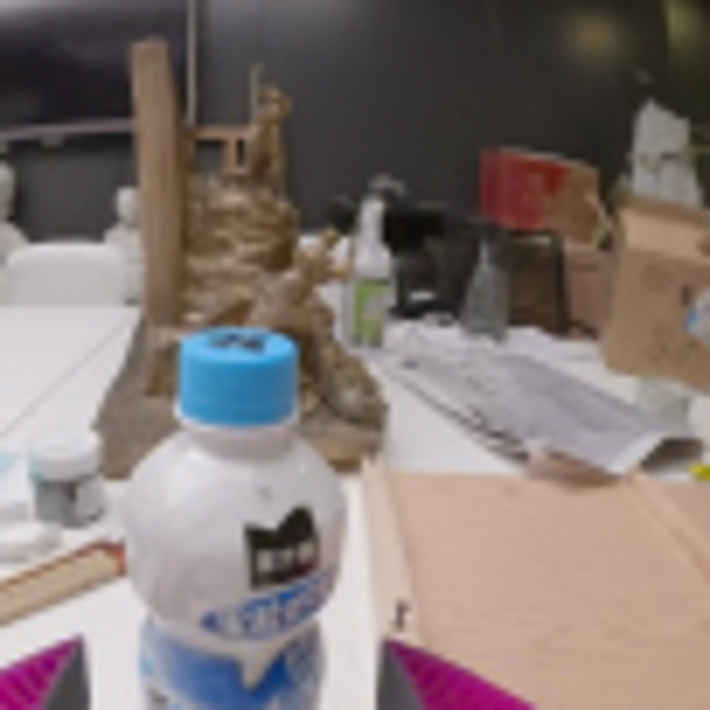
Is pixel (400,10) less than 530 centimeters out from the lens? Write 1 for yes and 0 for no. 1
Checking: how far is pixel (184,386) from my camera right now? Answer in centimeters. 14.6 centimeters
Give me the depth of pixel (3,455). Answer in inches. 17.0 inches
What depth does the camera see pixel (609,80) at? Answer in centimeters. 254.2 centimeters
